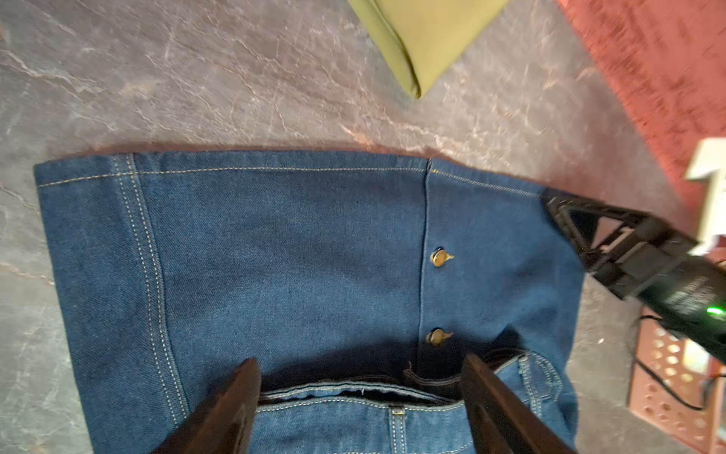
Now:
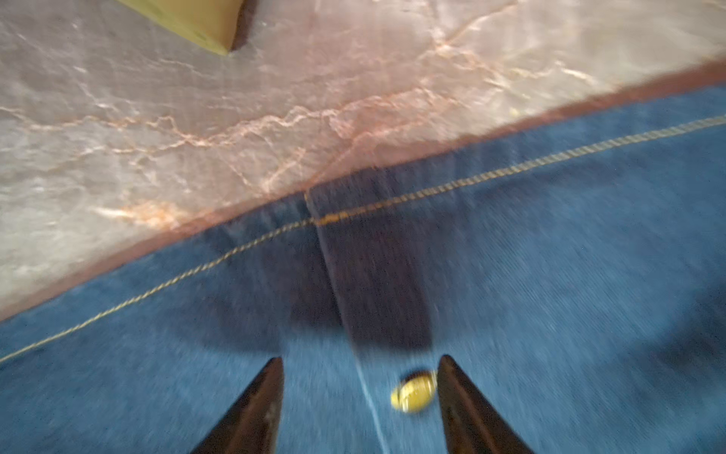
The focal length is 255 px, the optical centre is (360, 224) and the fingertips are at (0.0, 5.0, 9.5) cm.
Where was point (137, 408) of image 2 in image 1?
[324, 220]
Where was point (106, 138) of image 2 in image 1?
[358, 101]
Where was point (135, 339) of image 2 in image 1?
[338, 187]
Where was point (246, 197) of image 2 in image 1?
[399, 150]
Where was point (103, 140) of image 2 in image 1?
[356, 101]
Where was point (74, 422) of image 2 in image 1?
[287, 216]
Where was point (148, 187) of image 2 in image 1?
[365, 127]
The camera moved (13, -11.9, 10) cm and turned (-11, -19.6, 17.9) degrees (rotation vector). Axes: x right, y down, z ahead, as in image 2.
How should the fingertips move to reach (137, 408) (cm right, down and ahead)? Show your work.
Same point in image 1: (324, 220)
Lens distortion: small
With the camera's turn undone = (324, 220) rotated by (11, 19.6, -17.9) degrees = (404, 168)
Parallax in x = 404 - 137 = 267 px
Pixels from centre = 404 - 360 = 44 px
Depth = (focal length · move right - pixels from centre · move ahead) / parallax = (255 · 13 - 44 · 10) / 267 = (3315 - 440) / 267 = 2875 / 267 = 10.8 cm
Right of the camera ≈ -9.5 cm
Down from the camera ≈ 7.3 cm
Offset = (right, down, depth) - fingertips = (-9.5, 7.3, 10.8) - (0.0, 5.0, 9.5) = (-9.5, 2.3, 1.3) cm
Between the fingers? no
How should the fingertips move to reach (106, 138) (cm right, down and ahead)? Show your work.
Same point in image 1: (358, 101)
Lens distortion: small
With the camera's turn undone = (358, 101) rotated by (11, 19.6, -17.9) degrees = (399, 22)
Parallax in x = 399 - 106 = 293 px
Pixels from centre = 399 - 360 = 39 px
Depth = (focal length · move right - pixels from centre · move ahead) / parallax = (255 · 13 - 39 · 10) / 293 = (3315 - 390) / 293 = 2925 / 293 = 10.0 cm
Right of the camera ≈ -10.0 cm
Down from the camera ≈ -3.2 cm
Offset = (right, down, depth) - fingertips = (-10.0, -3.2, 10.0) - (0.0, 5.0, 9.5) = (-10.0, -8.2, 0.5) cm
Between the fingers? no
